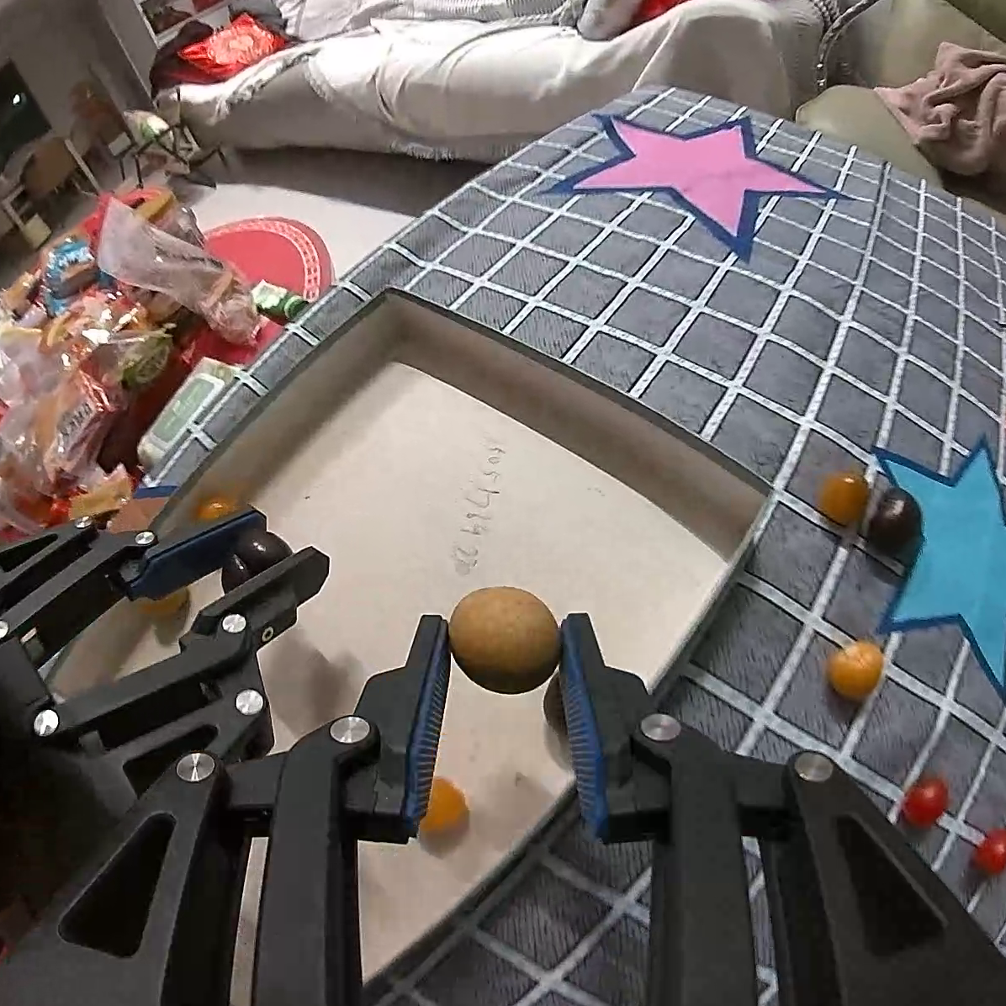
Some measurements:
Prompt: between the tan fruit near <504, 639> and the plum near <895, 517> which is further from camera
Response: the plum

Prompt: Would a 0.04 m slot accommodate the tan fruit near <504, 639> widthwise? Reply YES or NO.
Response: YES

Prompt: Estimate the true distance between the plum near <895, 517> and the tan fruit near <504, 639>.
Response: about 0.170 m

